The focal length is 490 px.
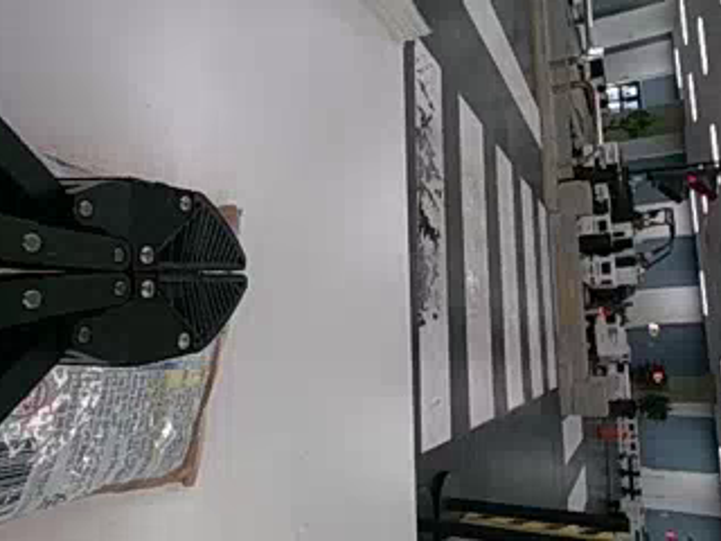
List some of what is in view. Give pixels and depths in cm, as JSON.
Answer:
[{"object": "snack bag", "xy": [104, 433], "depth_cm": 21.8}]

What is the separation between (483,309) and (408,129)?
1.492 meters

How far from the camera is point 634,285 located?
8954mm

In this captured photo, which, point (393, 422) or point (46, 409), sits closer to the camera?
point (46, 409)

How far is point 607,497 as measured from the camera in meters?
10.083

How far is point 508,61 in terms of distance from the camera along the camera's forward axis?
187.83 inches

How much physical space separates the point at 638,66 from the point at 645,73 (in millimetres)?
251

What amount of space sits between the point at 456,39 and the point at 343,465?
3477 millimetres

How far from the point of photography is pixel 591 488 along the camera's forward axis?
8080mm

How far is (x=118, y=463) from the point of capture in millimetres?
226

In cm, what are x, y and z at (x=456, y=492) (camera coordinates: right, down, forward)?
(53.4, 123.3, 267.9)

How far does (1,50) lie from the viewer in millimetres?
246

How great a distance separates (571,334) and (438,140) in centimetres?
462.6

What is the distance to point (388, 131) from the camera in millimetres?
605

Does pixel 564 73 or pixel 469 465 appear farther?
pixel 564 73

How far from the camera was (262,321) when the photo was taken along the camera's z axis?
387 mm

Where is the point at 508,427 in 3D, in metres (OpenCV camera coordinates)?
(1.156, 1.226, 3.748)

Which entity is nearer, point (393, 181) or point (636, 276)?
point (393, 181)
